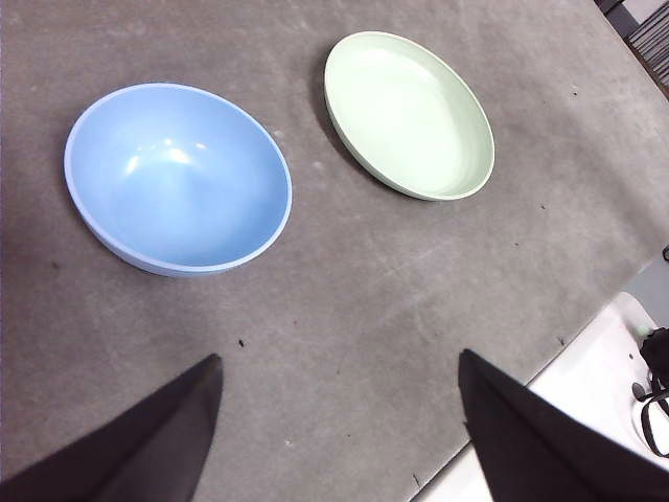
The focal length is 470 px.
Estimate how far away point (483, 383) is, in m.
0.10
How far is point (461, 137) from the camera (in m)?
0.52
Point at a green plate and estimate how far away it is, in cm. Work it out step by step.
Position in the image: (408, 113)
Edges: (334, 45), (478, 189)
Size in pixels = sqrt((478 - 334)^2 + (189 - 45)^2) = 204 px
Actual size ≈ 19.9 cm
Depth = focal length * actual size / size in pixels = 470 * 19.9 / 204 = 45.8 cm
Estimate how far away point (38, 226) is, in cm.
29.8
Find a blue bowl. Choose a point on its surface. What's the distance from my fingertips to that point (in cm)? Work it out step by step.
Where the fingertips would meet: at (346, 365), depth ≈ 12.3 cm
Blue bowl: at (178, 178), depth ≈ 34.0 cm
Ahead = object depth - fingertip depth = 34.0 - 12.3 = 21.7 cm
Right of the fingertips ≈ -11.8 cm
Down from the fingertips ≈ -8.2 cm
Distance = sqrt(ahead^2 + right^2 + down^2) = sqrt(21.7^2 + (-11.8)^2 + (-8.2)^2) = 26.0 cm
